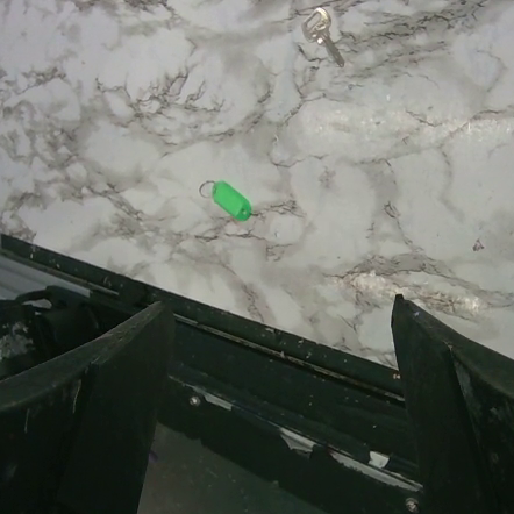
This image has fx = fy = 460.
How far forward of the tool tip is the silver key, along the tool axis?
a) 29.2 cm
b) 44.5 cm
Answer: a
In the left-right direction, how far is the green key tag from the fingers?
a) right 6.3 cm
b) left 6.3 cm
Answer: b
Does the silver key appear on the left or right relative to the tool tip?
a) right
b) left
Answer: a
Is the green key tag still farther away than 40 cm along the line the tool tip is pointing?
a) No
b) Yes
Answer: a
